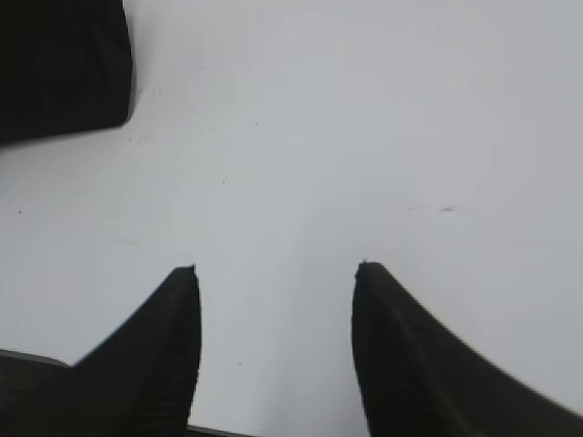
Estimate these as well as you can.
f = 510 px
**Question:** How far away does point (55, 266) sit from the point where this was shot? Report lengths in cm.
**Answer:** 34.4 cm

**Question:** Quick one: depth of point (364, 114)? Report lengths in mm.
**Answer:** 407 mm

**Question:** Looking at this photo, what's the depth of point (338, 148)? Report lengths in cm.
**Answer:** 39.1 cm

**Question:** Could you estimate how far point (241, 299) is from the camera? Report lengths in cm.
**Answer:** 33.1 cm

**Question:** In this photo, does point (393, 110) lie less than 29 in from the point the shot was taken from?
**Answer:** yep

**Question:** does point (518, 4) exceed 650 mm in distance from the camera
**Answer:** nope

